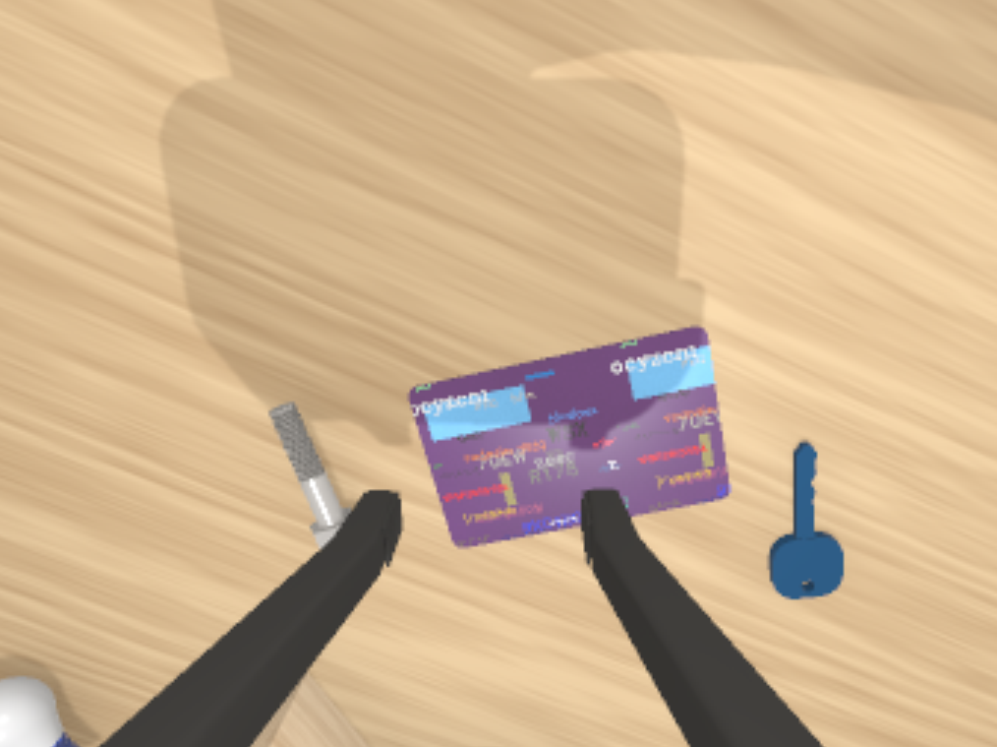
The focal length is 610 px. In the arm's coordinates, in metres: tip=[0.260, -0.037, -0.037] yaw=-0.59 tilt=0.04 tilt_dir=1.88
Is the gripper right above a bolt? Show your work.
Bolt: pixel (308, 473)
Going straight down, the gripper lands at: (501, 456)
Offset right in the image ~ -0.055 m
Offset up in the image ~ -0.002 m
Image right, in the arm's axes = (cos(yaw), sin(yaw)) = (cos(-0.59), sin(-0.59)) = (0.831, -0.556)
Image up, in the arm's axes = (-sin(yaw), cos(yaw)) = (0.556, 0.831)
Move = offset right * image right + offset up * image up = -0.055 * (0.831, -0.556) + (-0.002) * (0.556, 0.831) = (-0.047, 0.029) m
Target = tip + move = (0.260, -0.037) + (-0.047, 0.029) = (0.213, -0.008) m
Length of the move = sqrt((-0.047)**2 + 0.029**2) = 0.055 m
Lined up (within 0.02 m)? 0.055 >= 0.02, so no
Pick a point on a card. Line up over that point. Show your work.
Card: pixel (573, 435)
Going straight down, the gripper lands at: (501, 456)
Offset right in the image ~ 0.021 m
Offset up in the image ~ 0.006 m
Image right, in the arm's axes = (cos(yaw), sin(yaw)) = (cos(-0.59), sin(-0.59)) = (0.831, -0.556)
Image up, in the arm's axes = (-sin(yaw), cos(yaw)) = (0.556, 0.831)
Move = offset right * image right + offset up * image up = 0.021 * (0.831, -0.556) + 0.006 * (0.556, 0.831) = (0.021, -0.007) m
Target = tip + move = (0.260, -0.037) + (0.021, -0.007) = (0.281, -0.044) m
Length of the move = sqrt(0.021**2 + (-0.007)**2) = 0.022 m
Lined up before the move (within 0.02 m)? 0.022 >= 0.02, so no
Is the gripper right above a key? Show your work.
Key: pixel (806, 544)
Going straight down, the gripper lands at: (501, 456)
Offset right in the image ~ 0.092 m
Offset up in the image ~ -0.028 m
Image right, in the arm's axes = (cos(yaw), sin(yaw)) = (cos(-0.59), sin(-0.59)) = (0.831, -0.556)
Image up, in the arm's axes = (-sin(yaw), cos(yaw)) = (0.556, 0.831)
Move = offset right * image right + offset up * image up = 0.092 * (0.831, -0.556) + (-0.028) * (0.556, 0.831) = (0.061, -0.074) m
Target = tip + move = (0.260, -0.037) + (0.061, -0.074) = (0.321, -0.111) m
Length of the move = sqrt(0.061**2 + (-0.074)**2) = 0.096 m
Lined up (within 0.02 m)? 0.096 >= 0.02, so no
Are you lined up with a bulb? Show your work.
Bulb: pixel (19, 730)
Going straight down, the gripper lands at: (501, 456)
Offset right in the image ~ -0.154 m
Offset up in the image ~ -0.088 m
Image right, in the arm's axes = (cos(yaw), sin(yaw)) = (cos(-0.59), sin(-0.59)) = (0.831, -0.556)
Image up, in the arm's axes = (-sin(yaw), cos(yaw)) = (0.556, 0.831)
Move = offset right * image right + offset up * image up = -0.154 * (0.831, -0.556) + (-0.088) * (0.556, 0.831) = (-0.177, 0.012) m
Target = tip + move = (0.260, -0.037) + (-0.177, 0.012) = (0.083, -0.025) m
Length of the move = sqrt((-0.177)**2 + 0.012**2) = 0.177 m
Lined up (within 0.02 m)? 0.177 >= 0.02, so no
